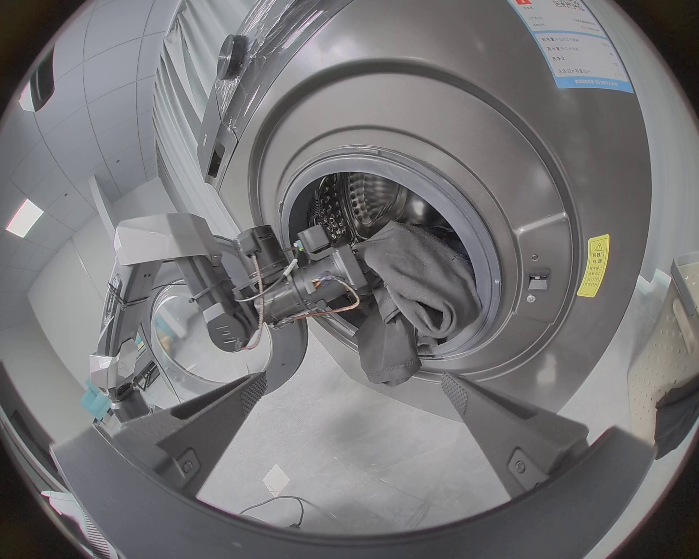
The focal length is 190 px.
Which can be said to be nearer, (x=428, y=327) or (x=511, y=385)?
(x=428, y=327)

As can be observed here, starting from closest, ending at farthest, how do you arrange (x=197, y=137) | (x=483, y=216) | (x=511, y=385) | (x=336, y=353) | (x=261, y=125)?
(x=483, y=216) → (x=261, y=125) → (x=511, y=385) → (x=197, y=137) → (x=336, y=353)

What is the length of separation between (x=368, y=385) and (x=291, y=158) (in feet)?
2.14

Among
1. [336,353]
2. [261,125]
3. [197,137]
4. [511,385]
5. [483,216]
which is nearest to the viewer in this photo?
[483,216]

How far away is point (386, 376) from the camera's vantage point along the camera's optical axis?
0.26 metres

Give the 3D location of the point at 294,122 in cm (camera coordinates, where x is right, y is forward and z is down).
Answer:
(-5.8, 15.7, -16.2)

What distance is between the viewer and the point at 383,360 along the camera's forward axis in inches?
10.12

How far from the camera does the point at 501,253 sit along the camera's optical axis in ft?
0.41

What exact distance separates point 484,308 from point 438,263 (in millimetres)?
65

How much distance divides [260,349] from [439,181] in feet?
1.50

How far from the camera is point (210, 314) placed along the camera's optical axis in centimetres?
19.0

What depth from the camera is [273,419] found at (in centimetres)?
62.0

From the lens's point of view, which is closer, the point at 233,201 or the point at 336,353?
the point at 233,201

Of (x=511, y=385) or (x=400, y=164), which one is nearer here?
(x=400, y=164)

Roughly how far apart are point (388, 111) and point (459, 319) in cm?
18.5

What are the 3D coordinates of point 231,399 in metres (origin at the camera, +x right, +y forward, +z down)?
(-0.050, 0.063, 0.051)

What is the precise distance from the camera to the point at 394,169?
5.33 inches

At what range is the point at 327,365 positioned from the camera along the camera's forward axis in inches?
30.01

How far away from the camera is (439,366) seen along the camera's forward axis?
27.6cm

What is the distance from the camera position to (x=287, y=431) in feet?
1.81

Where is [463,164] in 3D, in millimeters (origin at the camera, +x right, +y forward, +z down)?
(80, 109, -81)

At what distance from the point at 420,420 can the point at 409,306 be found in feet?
1.54

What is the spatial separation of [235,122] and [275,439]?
0.88m
